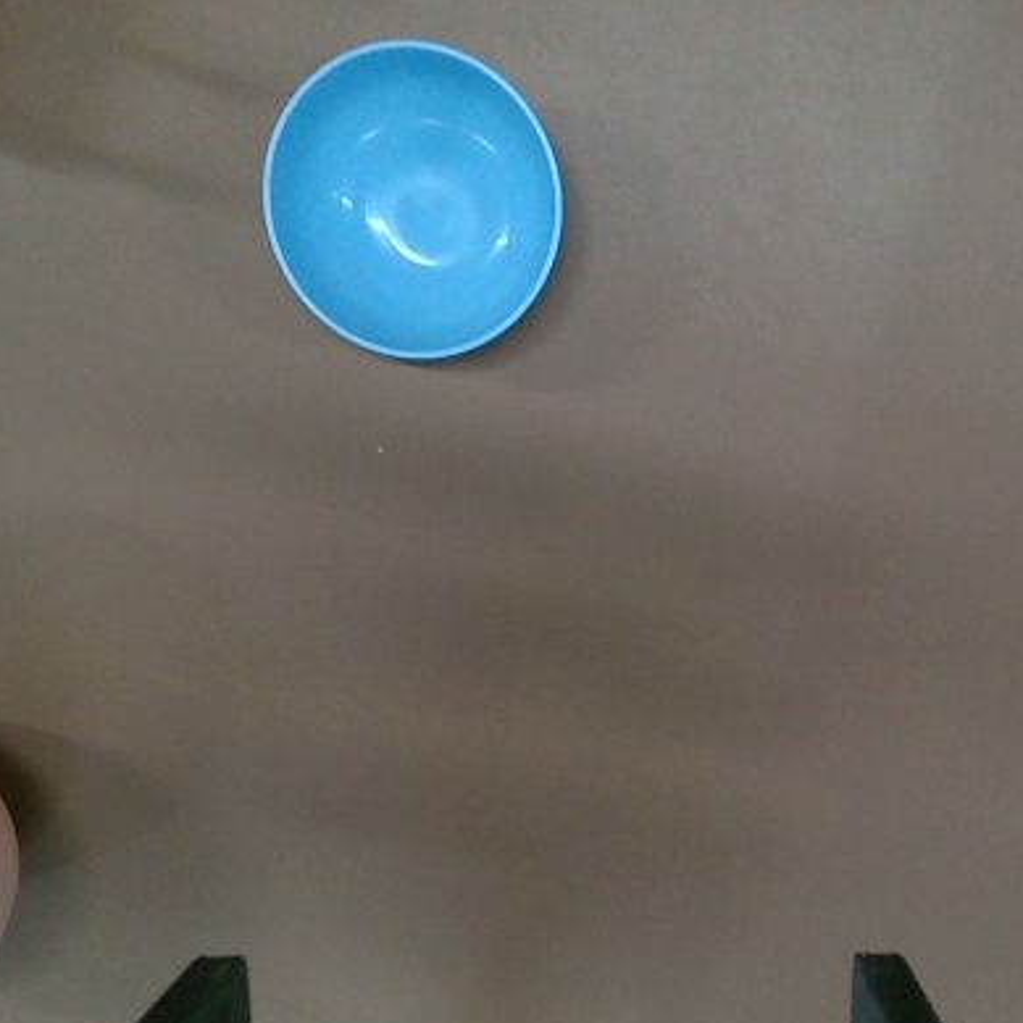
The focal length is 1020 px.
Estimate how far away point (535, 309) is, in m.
0.512
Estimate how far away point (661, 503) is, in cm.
54.1
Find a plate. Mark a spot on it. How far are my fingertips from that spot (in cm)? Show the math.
Where the fingertips would meet: at (554, 975), depth ≈ 16.4 cm
Plate: at (414, 185), depth ≈ 48.2 cm
Ahead = object depth - fingertip depth = 48.2 - 16.4 = 31.8 cm
Right of the fingertips ≈ -8.7 cm
Down from the fingertips ≈ -25.5 cm
Total distance = √(ahead² + right² + down²) = √(31.8² + (-8.7)² + (-25.5)²) = 41.7 cm
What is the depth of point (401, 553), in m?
0.553
